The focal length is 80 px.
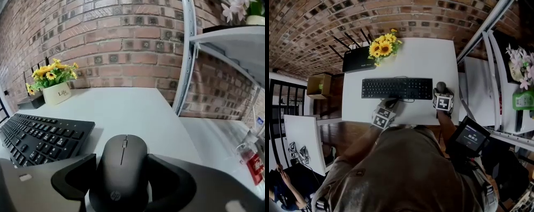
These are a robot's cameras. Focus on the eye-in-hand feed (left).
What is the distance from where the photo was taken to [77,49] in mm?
328

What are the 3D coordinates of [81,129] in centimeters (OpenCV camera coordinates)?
(-8.2, 3.7, 10.9)

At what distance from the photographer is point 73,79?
15.96 inches

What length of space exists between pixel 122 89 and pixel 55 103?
0.306m

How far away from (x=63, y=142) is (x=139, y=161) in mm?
107

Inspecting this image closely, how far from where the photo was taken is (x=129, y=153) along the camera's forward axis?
8.5 centimetres

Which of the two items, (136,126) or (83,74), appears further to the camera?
(83,74)

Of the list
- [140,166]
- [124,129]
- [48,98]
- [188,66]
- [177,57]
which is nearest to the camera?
[140,166]

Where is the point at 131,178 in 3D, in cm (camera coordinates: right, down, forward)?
(0.1, 7.1, 6.2)

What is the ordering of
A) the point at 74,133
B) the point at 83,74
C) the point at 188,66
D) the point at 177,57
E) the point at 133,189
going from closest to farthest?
the point at 133,189
the point at 74,133
the point at 188,66
the point at 177,57
the point at 83,74

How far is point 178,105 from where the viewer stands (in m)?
0.400

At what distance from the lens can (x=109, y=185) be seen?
5.5 centimetres

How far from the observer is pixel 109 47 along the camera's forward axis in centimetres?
33.7

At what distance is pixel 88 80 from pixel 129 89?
0.241 metres

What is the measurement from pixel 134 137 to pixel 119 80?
36.2 centimetres

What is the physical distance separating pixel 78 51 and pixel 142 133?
0.493 meters

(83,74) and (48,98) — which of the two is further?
(83,74)

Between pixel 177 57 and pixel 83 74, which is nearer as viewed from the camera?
pixel 177 57

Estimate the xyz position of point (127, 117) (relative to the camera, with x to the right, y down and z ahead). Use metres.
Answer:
(-0.011, 0.026, 0.193)

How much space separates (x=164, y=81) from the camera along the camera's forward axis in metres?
0.406

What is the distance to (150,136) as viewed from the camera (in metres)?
0.141

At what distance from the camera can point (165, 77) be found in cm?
39.7

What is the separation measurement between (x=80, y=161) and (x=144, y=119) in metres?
0.153
